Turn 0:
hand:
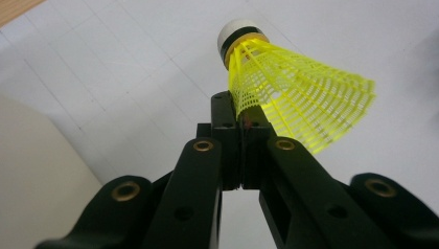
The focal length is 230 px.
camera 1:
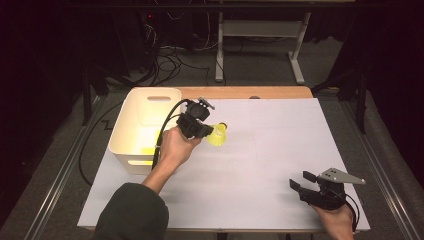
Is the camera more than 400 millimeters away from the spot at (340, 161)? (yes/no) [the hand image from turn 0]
No.
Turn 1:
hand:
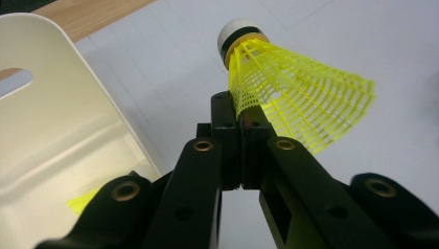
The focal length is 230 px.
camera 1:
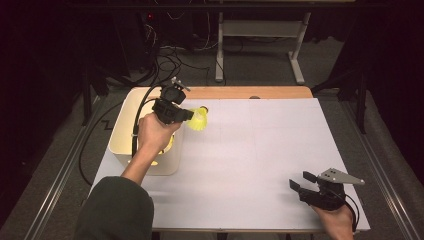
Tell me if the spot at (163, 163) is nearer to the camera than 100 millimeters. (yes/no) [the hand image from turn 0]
No.
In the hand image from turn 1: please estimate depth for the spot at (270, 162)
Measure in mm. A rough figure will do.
76 millimeters.
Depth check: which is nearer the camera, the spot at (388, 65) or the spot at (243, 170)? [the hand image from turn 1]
The spot at (243, 170).
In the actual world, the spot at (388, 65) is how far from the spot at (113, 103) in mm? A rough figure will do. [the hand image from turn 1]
377 millimeters.
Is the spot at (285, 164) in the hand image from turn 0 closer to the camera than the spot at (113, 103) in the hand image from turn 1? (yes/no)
Yes.
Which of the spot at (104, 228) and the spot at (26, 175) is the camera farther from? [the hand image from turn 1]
The spot at (26, 175).
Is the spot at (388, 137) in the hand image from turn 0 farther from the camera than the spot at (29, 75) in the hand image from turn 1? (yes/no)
No.
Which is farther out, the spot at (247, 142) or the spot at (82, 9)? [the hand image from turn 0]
The spot at (82, 9).
